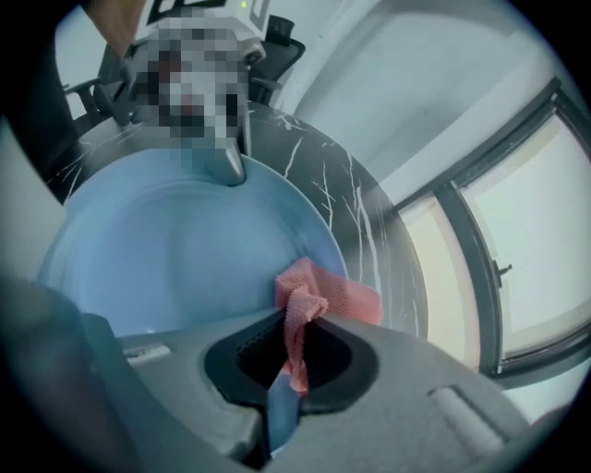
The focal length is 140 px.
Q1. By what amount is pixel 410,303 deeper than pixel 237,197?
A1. 89 mm

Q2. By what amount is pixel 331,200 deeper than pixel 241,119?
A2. 108 mm

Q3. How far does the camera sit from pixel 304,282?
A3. 119 mm

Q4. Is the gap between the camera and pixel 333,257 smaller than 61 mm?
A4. no

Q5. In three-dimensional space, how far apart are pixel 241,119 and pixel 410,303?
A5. 389 mm

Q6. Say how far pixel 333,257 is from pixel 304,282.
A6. 41 mm

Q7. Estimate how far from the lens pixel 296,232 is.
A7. 139 mm

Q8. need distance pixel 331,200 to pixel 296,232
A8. 115 mm

